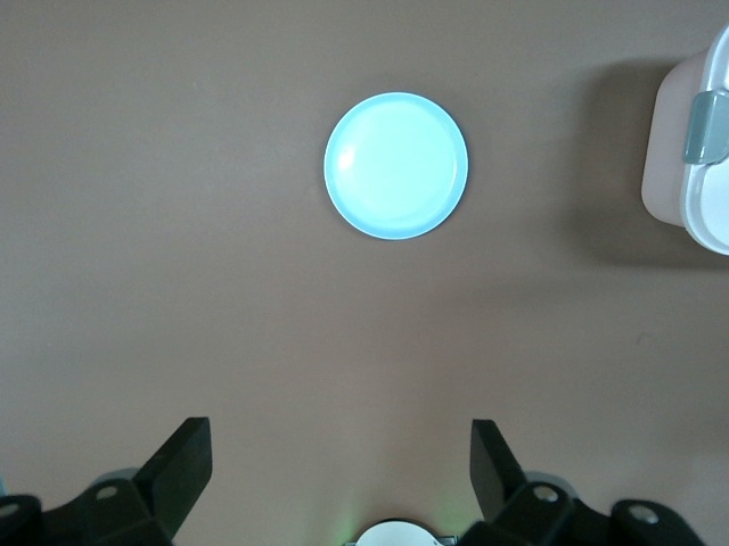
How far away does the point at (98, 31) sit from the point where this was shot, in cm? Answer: It's about 58.1 cm away.
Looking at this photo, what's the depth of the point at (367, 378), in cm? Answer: Depth: 65.6 cm.
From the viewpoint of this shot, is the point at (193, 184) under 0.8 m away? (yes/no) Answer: yes
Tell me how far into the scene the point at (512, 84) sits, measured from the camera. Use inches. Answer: Roughly 21.8 in.
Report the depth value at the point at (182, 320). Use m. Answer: Around 0.660 m.
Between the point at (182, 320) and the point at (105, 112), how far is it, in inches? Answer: About 12.2 in apart.
